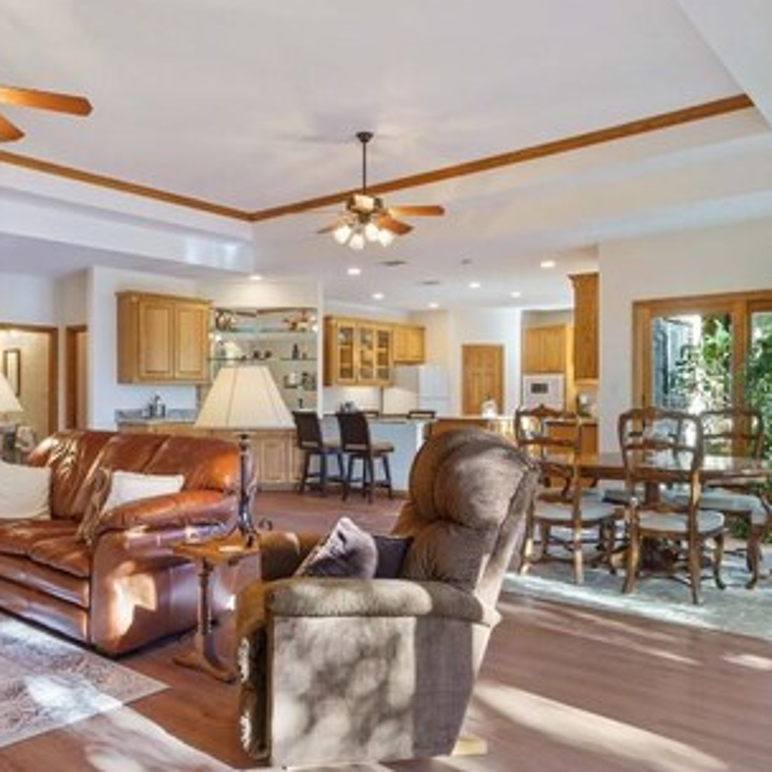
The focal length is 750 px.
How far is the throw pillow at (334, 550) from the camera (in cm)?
251.6
